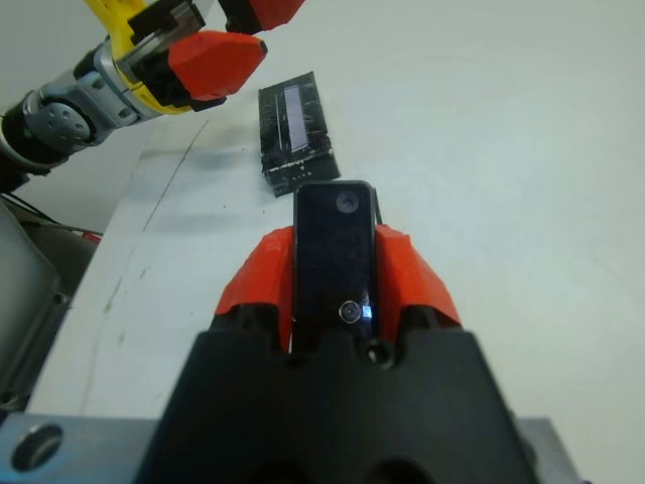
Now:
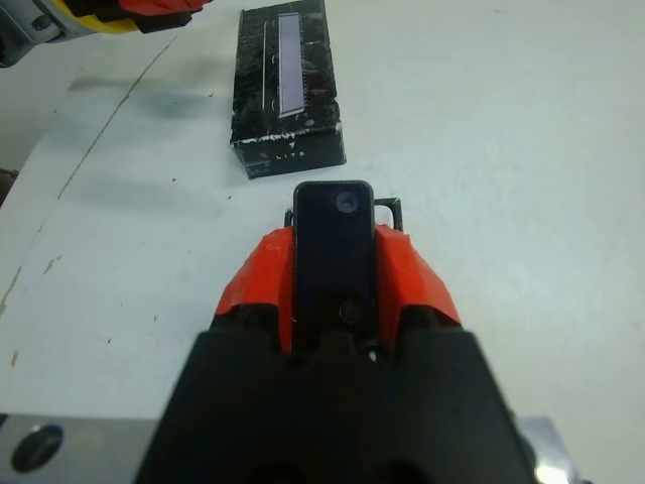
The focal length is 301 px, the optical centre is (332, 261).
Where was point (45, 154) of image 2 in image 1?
[129, 205]
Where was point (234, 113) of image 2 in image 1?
[262, 154]
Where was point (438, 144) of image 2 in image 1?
[406, 154]
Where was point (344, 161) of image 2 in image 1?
[339, 175]
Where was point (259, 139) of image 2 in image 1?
[280, 167]
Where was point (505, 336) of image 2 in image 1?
[463, 267]
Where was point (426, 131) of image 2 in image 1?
[396, 147]
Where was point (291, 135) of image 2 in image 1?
[301, 161]
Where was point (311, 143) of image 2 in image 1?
[315, 165]
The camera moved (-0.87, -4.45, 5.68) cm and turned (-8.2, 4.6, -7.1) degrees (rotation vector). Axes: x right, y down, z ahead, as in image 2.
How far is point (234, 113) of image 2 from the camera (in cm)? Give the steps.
Match in image 1: (262, 154)
Lens distortion: small
With the camera's turn undone = (262, 154) rotated by (8.2, -4.6, 7.1) degrees = (248, 89)
Disparity in y = 89 - 113 = -24 px
Pixels from centre = 89 - 261 = -172 px
Depth = (focal length × move down - pixels from centre × move ahead) / disparity = (301 × (-4.45) - (-172) × 5.68) / (-24) = (-1339.45 - (-976.96)) / (-24) = -362.49 / (-24) = 15.1 cm
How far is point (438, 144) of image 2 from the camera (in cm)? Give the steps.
Match in image 1: (406, 154)
Lens distortion: small
With the camera's turn undone = (406, 154) rotated by (8.2, -4.6, 7.1) degrees = (400, 114)
Disparity in x = 400 - 438 = -38 px
Pixels from centre = 400 - 332 = 68 px
Depth = (focal length × move right - pixels from centre × move ahead) / disparity = (301 × (-0.87) - 68 × 5.68) / (-38) = (-261.87 - 386.24) / (-38) = -648.11 / (-38) = 17.1 cm
